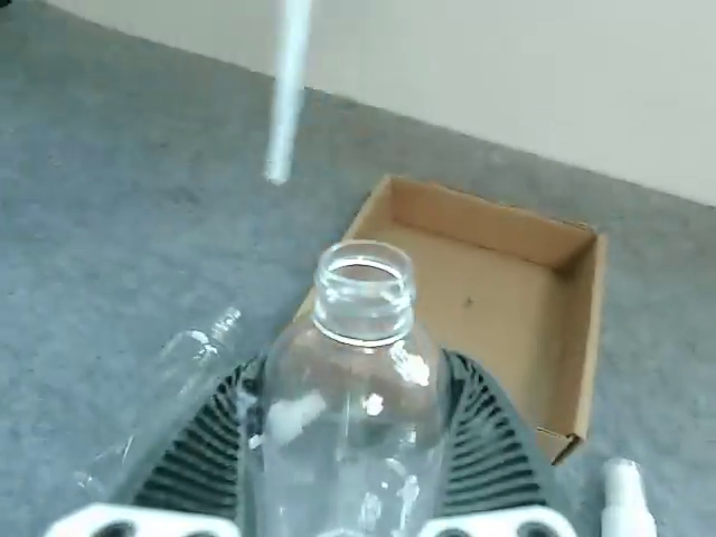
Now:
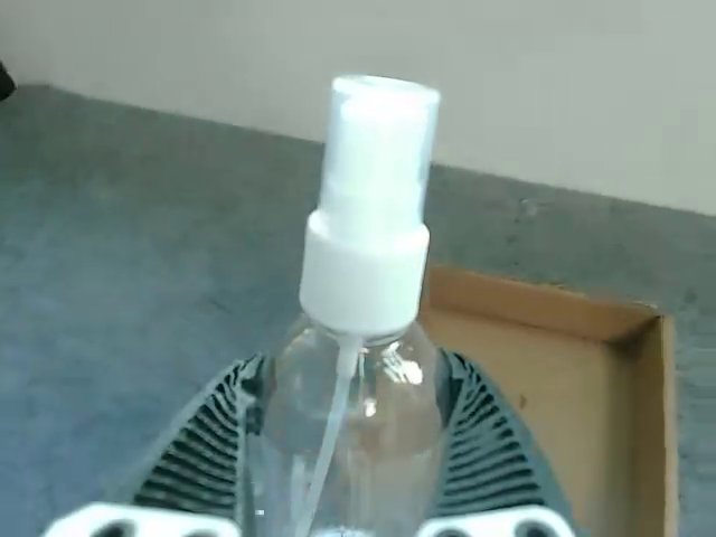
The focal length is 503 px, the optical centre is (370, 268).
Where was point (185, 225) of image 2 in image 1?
[165, 132]
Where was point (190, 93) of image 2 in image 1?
[186, 24]
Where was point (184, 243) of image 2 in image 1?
[162, 146]
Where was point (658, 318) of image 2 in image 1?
[594, 240]
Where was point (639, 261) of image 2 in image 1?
[582, 210]
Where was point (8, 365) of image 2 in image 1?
out of view
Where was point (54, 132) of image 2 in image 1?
[43, 44]
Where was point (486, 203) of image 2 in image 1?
[453, 152]
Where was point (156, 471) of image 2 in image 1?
on the gripper
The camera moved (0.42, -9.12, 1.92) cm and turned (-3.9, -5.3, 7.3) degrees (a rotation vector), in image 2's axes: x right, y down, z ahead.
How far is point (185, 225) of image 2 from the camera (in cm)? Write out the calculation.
In image 1: (165, 132)
Lens distortion: small
Corrected for the turn = (165, 132) rotated by (3.9, 5.3, -7.3) degrees = (197, 124)
Parallax in y = 124 - 225 = -101 px
Pixels from centre = 124 - 268 = -144 px
Depth = (focal length × move down - pixels from centre × move ahead) / parallax = (503 × (-9.12) - (-144) × 1.92) / (-101) = (-4587.36 - (-276.48)) / (-101) = -4310.88 / (-101) = 42.7 cm
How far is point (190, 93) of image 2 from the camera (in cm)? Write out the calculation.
In image 1: (186, 24)
Lens distortion: small
Corrected for the turn = (186, 24) rotated by (3.9, 5.3, -7.3) degrees = (200, 12)
Parallax in y = 12 - 93 = -81 px
Pixels from centre = 12 - 268 = -256 px
Depth = (focal length × move down - pixels from centre × move ahead) / parallax = (503 × (-9.12) - (-256) × 1.92) / (-81) = (-4587.36 - (-491.52)) / (-81) = -4095.84 / (-81) = 50.6 cm
